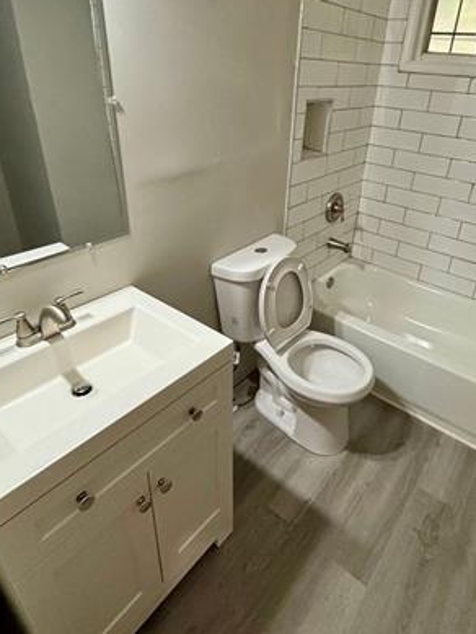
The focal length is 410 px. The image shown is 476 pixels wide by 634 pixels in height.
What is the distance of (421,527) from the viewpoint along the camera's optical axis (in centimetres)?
154

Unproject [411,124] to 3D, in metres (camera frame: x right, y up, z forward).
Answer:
(0.92, 1.02, 1.97)

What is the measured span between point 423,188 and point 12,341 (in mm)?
1999

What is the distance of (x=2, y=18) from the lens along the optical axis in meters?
0.87

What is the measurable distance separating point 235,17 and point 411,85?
1134mm

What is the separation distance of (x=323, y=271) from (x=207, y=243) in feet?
3.21

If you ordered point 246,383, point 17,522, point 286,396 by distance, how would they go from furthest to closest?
point 246,383 > point 286,396 > point 17,522

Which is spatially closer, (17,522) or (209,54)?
(17,522)

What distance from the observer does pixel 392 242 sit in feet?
7.69

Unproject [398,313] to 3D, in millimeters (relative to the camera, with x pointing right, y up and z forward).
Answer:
(984, 32, 2424)

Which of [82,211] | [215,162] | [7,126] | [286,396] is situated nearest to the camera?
[7,126]

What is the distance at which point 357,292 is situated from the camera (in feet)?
8.05

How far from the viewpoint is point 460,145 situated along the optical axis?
186 cm

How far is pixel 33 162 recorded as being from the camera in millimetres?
1040

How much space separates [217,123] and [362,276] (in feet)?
4.74

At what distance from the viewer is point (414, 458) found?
1.78 metres

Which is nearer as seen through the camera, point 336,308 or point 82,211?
point 82,211

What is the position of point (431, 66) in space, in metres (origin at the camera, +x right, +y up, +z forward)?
(0.95, 1.24, 1.79)

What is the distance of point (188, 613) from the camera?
137cm

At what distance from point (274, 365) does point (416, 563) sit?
31.8 inches

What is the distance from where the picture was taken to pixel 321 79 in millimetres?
1614

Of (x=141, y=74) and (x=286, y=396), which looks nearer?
(x=141, y=74)

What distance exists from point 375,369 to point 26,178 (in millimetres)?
1643
